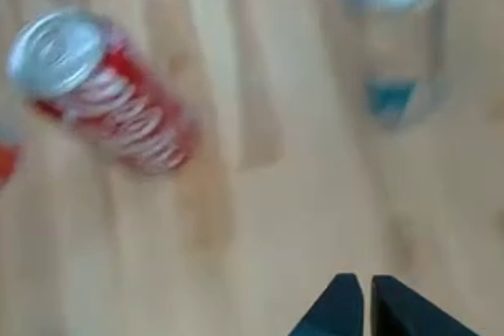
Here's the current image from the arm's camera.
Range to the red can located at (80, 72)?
Maybe 27.6cm.
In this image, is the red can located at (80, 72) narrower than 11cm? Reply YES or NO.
YES.
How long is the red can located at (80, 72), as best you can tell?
That's around 12.6cm.
